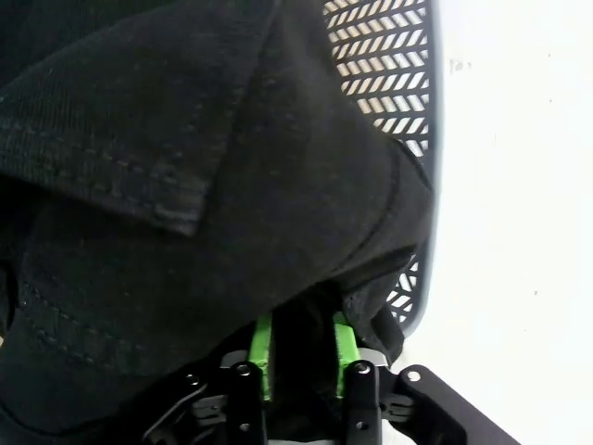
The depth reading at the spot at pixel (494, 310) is 117.2 centimeters.
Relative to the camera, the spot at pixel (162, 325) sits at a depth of 8.2 centimeters.
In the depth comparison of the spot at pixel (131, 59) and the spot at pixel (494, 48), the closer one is the spot at pixel (131, 59).
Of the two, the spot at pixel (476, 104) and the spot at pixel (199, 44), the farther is the spot at pixel (476, 104).
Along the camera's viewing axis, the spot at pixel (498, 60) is 103.6 centimeters out.
